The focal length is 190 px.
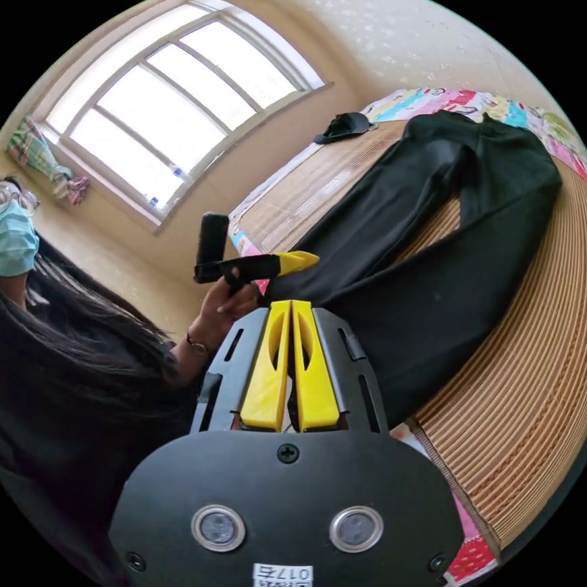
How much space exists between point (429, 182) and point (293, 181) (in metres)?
0.528

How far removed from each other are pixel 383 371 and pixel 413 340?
47 mm

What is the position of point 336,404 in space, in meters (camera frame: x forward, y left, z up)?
(0.061, -0.016, -0.040)

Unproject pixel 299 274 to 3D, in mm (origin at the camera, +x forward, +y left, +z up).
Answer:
(342, -11, 34)

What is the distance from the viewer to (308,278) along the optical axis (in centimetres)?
32.3

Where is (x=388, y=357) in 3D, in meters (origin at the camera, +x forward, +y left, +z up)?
(0.186, -0.106, -0.069)

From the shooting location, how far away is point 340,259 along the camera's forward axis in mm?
300

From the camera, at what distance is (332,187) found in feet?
1.540

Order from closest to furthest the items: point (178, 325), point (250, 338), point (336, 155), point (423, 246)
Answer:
point (250, 338)
point (423, 246)
point (336, 155)
point (178, 325)

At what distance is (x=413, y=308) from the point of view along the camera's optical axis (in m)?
0.195

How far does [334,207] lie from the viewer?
1.229 feet

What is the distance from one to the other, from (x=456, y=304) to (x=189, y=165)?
61.70 inches

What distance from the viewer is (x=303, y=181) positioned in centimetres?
60.6

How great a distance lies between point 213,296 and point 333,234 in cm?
24.1

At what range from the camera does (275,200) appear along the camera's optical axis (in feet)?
2.103

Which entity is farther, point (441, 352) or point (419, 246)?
point (419, 246)

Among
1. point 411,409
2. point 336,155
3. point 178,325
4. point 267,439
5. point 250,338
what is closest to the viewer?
point 267,439

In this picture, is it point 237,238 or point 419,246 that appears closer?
point 419,246

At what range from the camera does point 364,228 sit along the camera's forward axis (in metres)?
0.304

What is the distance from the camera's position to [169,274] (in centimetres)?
129.6

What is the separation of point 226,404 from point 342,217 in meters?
0.374

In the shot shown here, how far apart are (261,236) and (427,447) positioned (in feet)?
1.889

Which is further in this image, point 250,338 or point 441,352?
point 441,352
